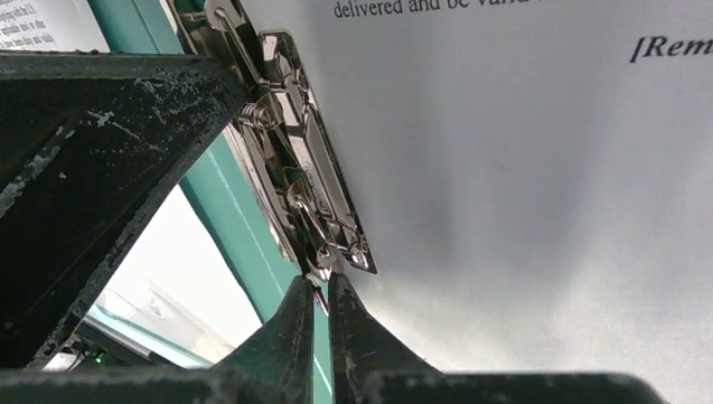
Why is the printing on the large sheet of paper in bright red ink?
It isn't red; the printing is black.

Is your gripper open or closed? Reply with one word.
Closed

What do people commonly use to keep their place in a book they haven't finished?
A bookmark

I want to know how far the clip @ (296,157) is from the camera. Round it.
0.12 meters

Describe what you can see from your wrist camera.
I see a shiny metal clip mechanism lying along the edge of a white printed page, with a teal-green surface beside it. Dark gripper fingers reach in from the bottom near the end of the clip, and a worn black part juts in from the left. Another printed sheet is partly visible in the top left corner.

